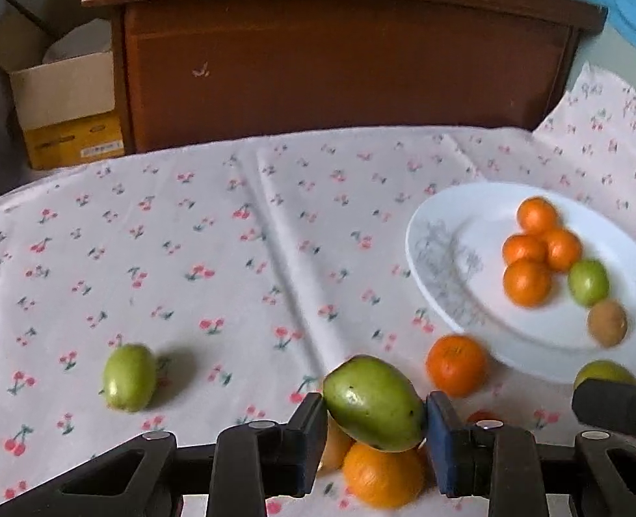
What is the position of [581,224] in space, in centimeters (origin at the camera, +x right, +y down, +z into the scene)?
(21.2, -3.1, 35.3)

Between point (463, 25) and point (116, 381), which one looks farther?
point (463, 25)

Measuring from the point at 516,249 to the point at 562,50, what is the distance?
286 mm

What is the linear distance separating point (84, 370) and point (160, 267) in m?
0.087

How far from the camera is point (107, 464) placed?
0.082m

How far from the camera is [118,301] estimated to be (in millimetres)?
277

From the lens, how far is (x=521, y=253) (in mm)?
293

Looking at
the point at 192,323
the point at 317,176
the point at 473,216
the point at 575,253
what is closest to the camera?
the point at 192,323

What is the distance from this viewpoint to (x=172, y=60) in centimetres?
36.2

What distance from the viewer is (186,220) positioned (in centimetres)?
33.6

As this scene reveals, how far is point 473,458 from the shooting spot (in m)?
0.094

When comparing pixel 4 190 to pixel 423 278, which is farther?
pixel 4 190

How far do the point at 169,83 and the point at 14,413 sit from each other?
0.914 feet

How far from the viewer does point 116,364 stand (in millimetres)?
215

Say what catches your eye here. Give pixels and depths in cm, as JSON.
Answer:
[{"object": "tabletop", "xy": [131, 227], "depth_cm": 32.8}]

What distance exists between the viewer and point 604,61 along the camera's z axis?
0.414 m

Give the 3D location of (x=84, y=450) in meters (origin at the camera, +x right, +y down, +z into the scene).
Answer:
(-0.115, 0.089, 0.201)

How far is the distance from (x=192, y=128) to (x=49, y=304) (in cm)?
20.3
